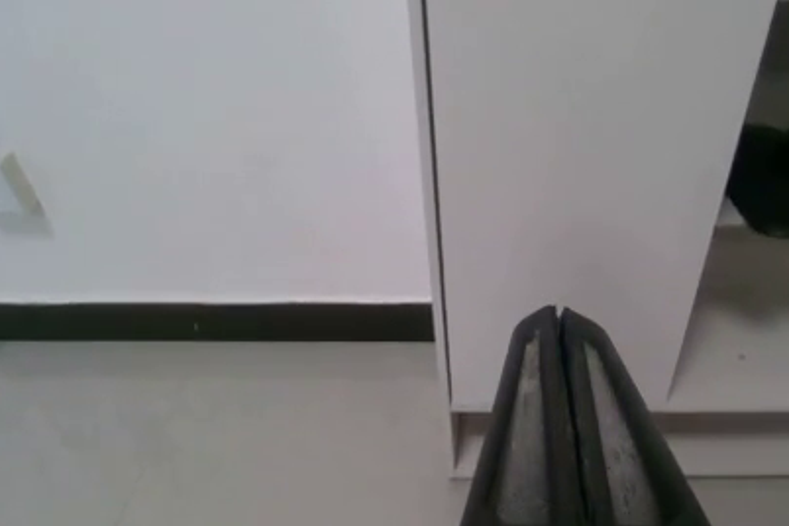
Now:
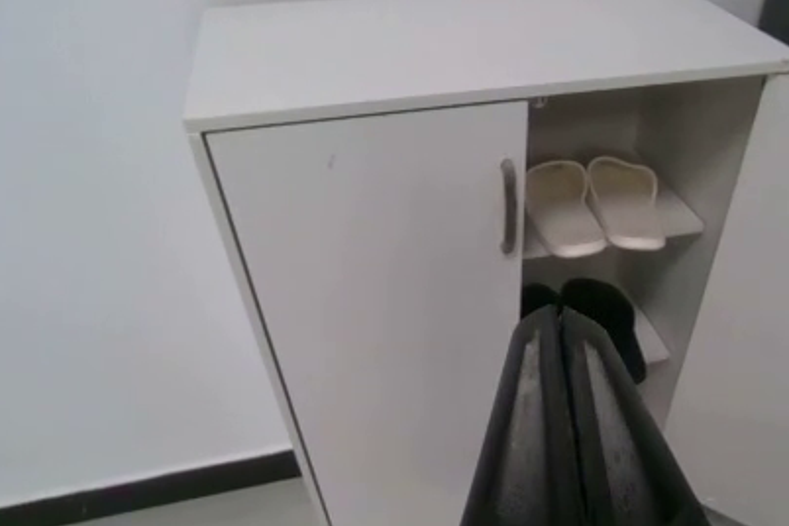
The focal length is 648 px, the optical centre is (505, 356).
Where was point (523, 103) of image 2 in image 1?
out of view
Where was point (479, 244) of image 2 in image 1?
out of view
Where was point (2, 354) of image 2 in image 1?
[141, 104]
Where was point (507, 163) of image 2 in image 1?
out of view
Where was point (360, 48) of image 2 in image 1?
out of view
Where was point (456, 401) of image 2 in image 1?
[648, 176]
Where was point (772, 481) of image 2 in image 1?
out of view
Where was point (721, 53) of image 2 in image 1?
out of view
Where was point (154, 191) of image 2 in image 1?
out of view
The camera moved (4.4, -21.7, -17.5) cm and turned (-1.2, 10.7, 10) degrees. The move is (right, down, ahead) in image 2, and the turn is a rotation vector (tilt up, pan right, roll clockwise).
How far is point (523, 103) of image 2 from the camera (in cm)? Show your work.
Match in image 1: out of view, so can't triangulate
Depth: about 49.2 cm
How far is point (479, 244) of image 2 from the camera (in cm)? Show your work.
Match in image 1: out of view, so can't triangulate
Depth: about 57.1 cm
